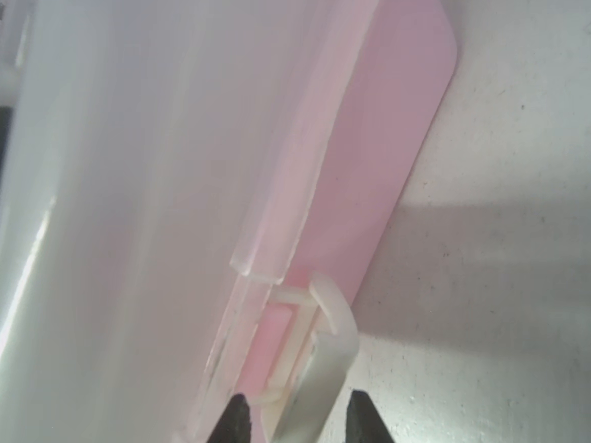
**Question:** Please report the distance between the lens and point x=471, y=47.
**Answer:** around 14.0 centimeters

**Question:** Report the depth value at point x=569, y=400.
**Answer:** around 11.2 centimeters

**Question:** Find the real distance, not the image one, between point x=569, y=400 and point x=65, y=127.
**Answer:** around 14.7 centimeters

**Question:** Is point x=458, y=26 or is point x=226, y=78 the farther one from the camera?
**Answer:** point x=458, y=26

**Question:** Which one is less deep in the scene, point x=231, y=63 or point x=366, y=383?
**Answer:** point x=231, y=63

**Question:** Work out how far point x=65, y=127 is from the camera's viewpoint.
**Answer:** around 5.0 centimeters

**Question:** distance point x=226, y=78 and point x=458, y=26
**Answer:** around 12.5 centimeters

